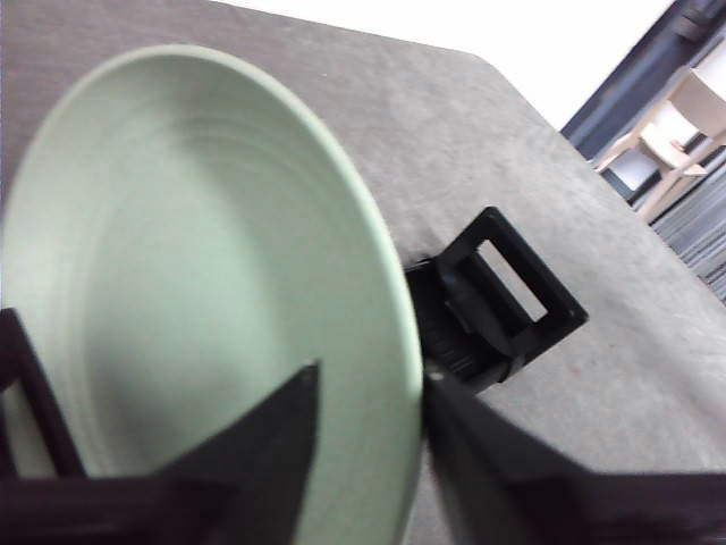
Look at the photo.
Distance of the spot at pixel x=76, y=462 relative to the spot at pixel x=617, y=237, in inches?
28.9 in
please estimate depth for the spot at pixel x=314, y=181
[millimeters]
150 mm
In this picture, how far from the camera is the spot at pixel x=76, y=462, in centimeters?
18.1 cm
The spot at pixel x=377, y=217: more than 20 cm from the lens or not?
nope
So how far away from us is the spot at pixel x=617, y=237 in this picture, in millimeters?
744 mm
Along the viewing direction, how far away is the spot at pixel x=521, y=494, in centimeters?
7.1 cm
